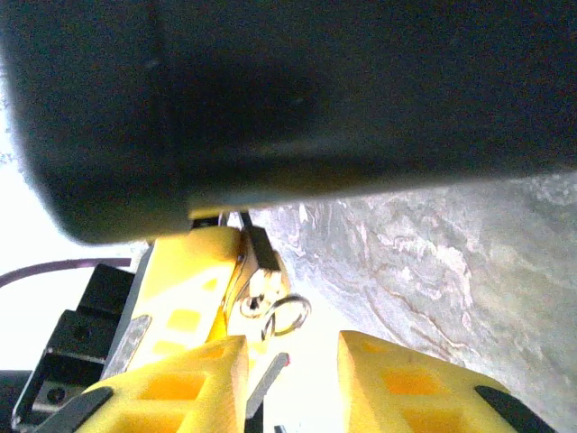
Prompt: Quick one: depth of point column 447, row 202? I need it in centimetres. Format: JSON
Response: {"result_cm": 10.2}

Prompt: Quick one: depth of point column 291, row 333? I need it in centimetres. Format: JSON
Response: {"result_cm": 12.6}

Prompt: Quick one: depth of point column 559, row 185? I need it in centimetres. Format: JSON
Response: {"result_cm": 6.8}

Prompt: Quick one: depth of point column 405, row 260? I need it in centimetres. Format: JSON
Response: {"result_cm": 12.9}

